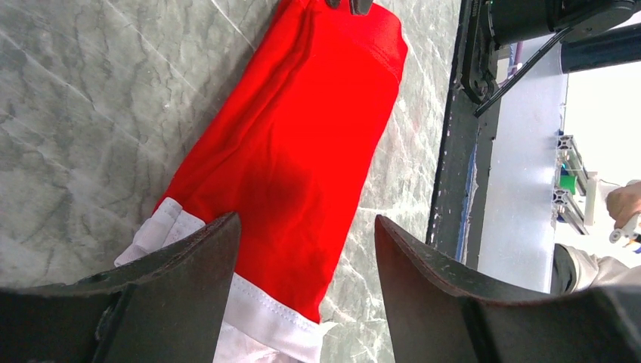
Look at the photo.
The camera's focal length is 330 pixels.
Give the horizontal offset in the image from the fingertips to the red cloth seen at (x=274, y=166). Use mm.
16 millimetres to the left

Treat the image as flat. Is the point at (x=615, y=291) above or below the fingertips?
below

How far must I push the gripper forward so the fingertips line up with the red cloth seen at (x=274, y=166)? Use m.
0.027 metres

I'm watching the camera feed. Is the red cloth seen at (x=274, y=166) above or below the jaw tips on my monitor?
above

